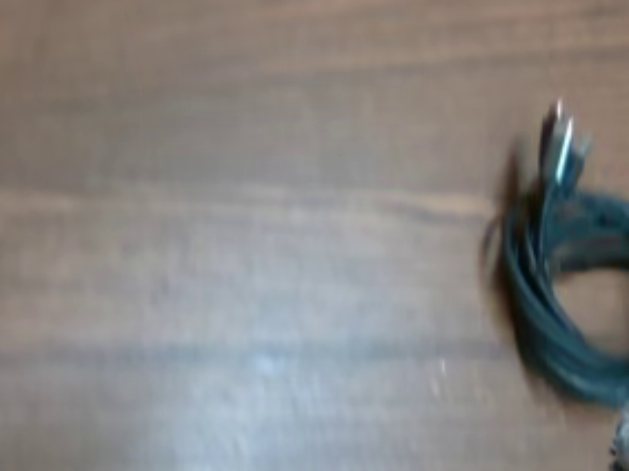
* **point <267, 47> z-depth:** 36.5 centimeters
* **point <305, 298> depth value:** 32.8 centimeters
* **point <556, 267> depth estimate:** 35.9 centimeters
